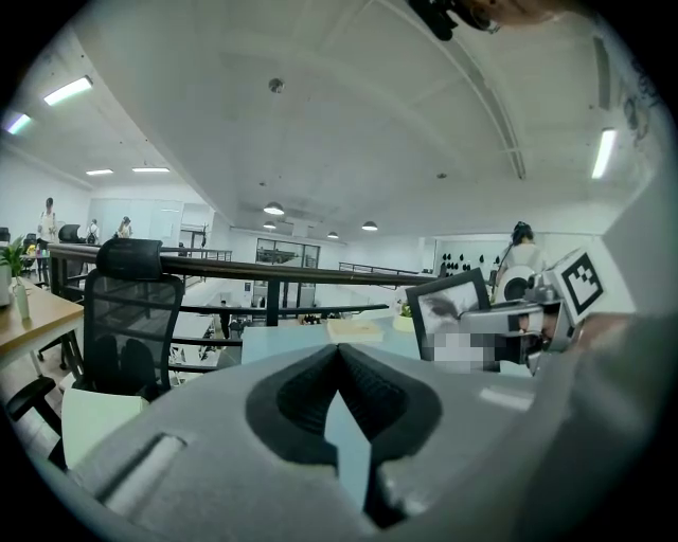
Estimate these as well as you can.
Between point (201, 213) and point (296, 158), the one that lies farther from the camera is point (201, 213).
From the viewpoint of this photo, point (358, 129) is 2.29 m away.
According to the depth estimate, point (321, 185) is 4.13 m from the camera.
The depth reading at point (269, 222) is 5.66 m.
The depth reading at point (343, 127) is 2.27 m.
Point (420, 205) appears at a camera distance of 4.06 m.
